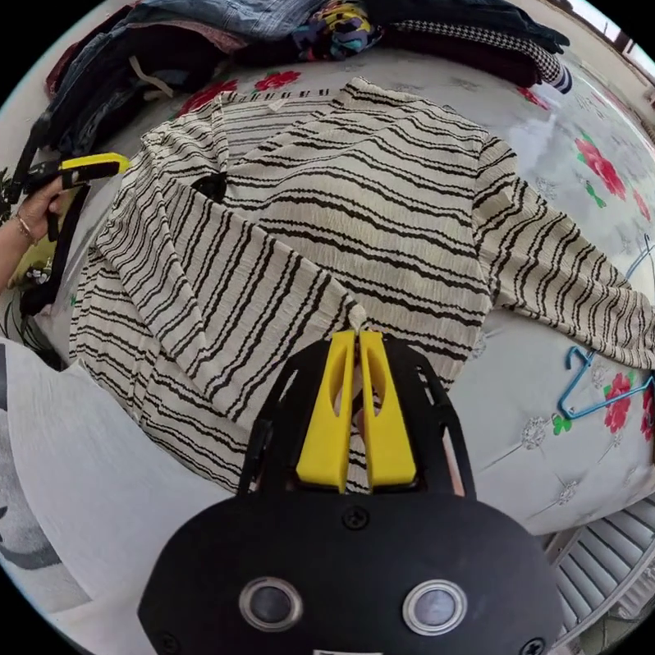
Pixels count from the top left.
Prompt: I want to know how far the spot at pixel (428,423) is from the camera. Answer in m.
Response: about 0.066 m

Prompt: Depth comparison between the spot at pixel (144,276) and the spot at pixel (451,381): which is farther?
Response: the spot at pixel (144,276)

Prompt: How far off is the spot at pixel (207,322) from whoever took this picture in m?
Response: about 0.189 m

Prompt: Of the spot at pixel (449,264) and the spot at pixel (162,452), is the latter farther from the camera?
Response: yes

Prompt: What is the distance between the camera and the spot at pixel (242,257) in m?
Response: about 0.183 m

Prompt: Measure the straight-line distance from the spot at pixel (449,264) to the spot at pixel (451,381). Answer in m.
Response: about 0.089 m

Prompt: Estimate the distance that separates the spot at pixel (242,257) and the spot at pixel (207,322). Answer in m.
Response: about 0.064 m

